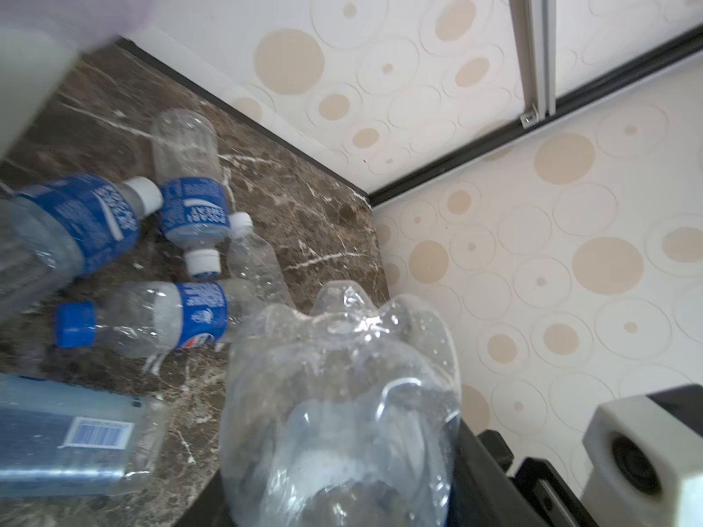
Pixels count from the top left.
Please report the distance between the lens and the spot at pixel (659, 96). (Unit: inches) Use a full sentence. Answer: The spot at pixel (659, 96) is at a depth of 21.3 inches.
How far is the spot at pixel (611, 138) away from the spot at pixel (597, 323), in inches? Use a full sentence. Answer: The distance from the spot at pixel (611, 138) to the spot at pixel (597, 323) is 13.4 inches.
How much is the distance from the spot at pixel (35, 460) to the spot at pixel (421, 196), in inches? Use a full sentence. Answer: distance from the spot at pixel (35, 460) to the spot at pixel (421, 196) is roughly 30.2 inches
